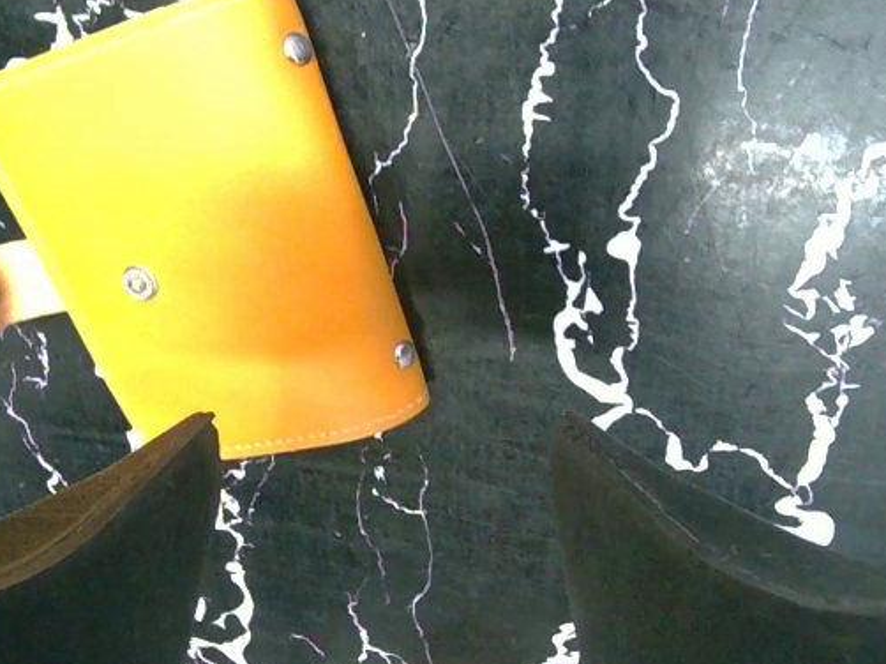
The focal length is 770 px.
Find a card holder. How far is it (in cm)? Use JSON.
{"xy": [196, 225], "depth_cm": 17.1}
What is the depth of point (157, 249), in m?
0.17
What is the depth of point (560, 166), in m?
0.17
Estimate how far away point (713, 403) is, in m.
0.18
